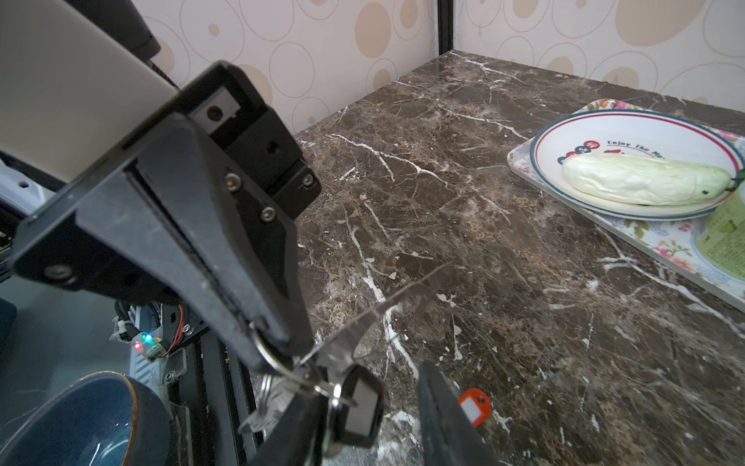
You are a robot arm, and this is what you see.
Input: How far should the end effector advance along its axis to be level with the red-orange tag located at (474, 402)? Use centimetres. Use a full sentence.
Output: Ignoring sideways offset, the red-orange tag located at (474, 402) is ahead of the fingertips along the gripper's pointing direction by 7.5 cm.
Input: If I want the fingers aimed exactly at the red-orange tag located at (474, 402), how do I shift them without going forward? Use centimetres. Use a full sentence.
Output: The lateral and vertical move bringing the gripper in line with the red-orange tag located at (474, 402) is 9.0 cm to the right and 13.7 cm down.
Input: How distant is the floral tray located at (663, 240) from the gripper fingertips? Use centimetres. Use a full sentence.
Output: Measured at the fingertips, my distance to the floral tray located at (663, 240) is 35.4 cm.
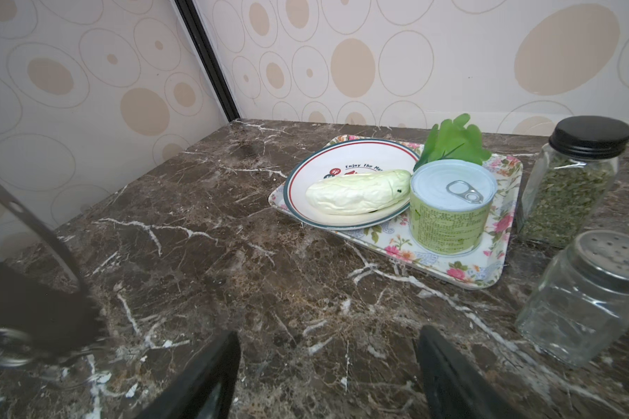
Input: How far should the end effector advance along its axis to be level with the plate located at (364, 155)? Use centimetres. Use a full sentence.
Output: Ignoring sideways offset, the plate located at (364, 155) is ahead of the fingertips along the gripper's pointing direction by 32.4 cm.
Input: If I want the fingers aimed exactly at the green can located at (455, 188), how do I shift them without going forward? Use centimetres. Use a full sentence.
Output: The lateral and vertical move bringing the gripper in line with the green can located at (455, 188) is 12.3 cm to the right and 0.2 cm up.
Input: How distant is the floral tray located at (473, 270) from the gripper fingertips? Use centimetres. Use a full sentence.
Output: Measured at the fingertips, my distance to the floral tray located at (473, 270) is 19.3 cm.
